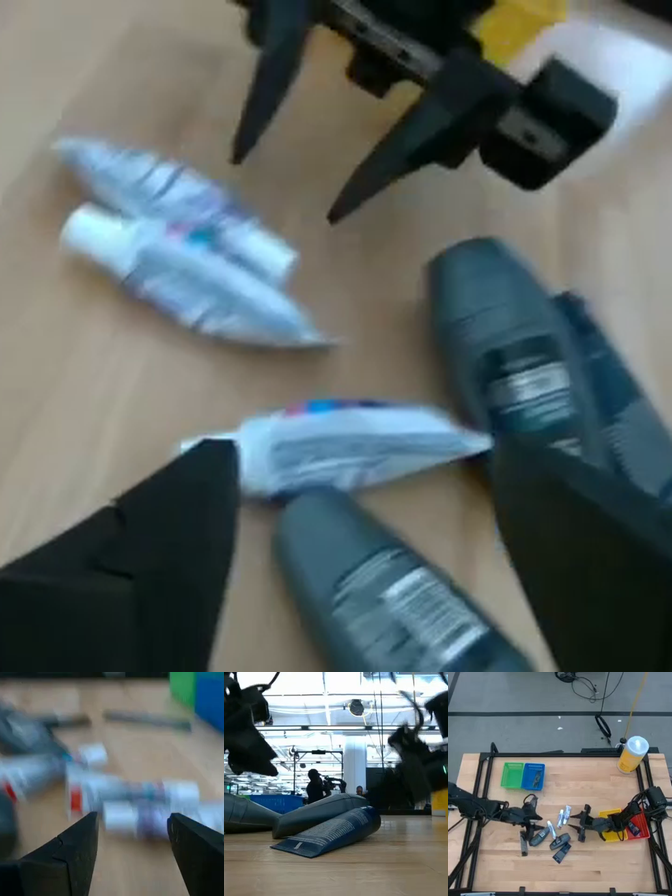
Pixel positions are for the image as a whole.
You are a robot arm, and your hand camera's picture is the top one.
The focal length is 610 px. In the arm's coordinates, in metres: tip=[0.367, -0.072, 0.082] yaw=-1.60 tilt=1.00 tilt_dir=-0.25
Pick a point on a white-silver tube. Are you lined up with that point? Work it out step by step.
White-silver tube: pixel (346, 444)
Spot straight below the gripper: (247, 568)
Error right in the picture ≈ 0.022 m
Error up in the picture ≈ 0.032 m
Picture right, in the arm's axes = (cos(yaw), sin(yaw)) = (cos(-1.60), sin(-1.60)) = (-0.029, -1.000)
Picture up, in the arm's axes = (-sin(yaw), cos(yaw)) = (1.000, -0.029)
Move = error right × picture right + error up × picture up = 0.022 × (-0.029, -1.000) + 0.032 × (1.000, -0.029) = (0.031, -0.023) m
New position = tip + move = (0.367, -0.072) + (0.031, -0.023) = (0.398, -0.095) m
Length of the move = √(0.031² + (-0.023)²) = 0.039 m
Lined up (within 0.02 m)? 0.039 ≥ 0.02, so no
